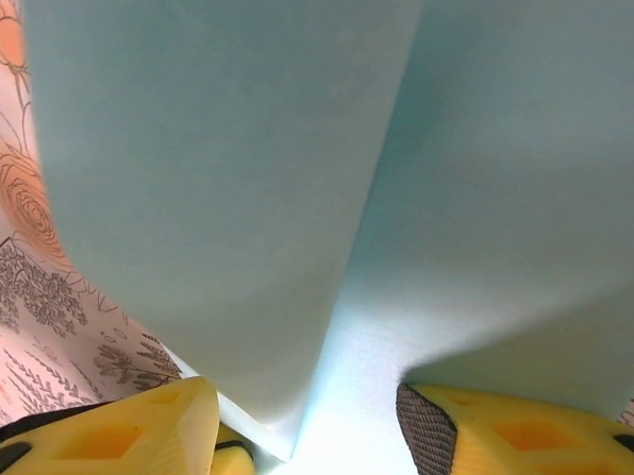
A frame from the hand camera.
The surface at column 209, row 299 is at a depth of 10 cm.
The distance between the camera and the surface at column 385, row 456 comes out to 11 cm.
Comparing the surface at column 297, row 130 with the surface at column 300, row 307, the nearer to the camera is the surface at column 297, row 130.
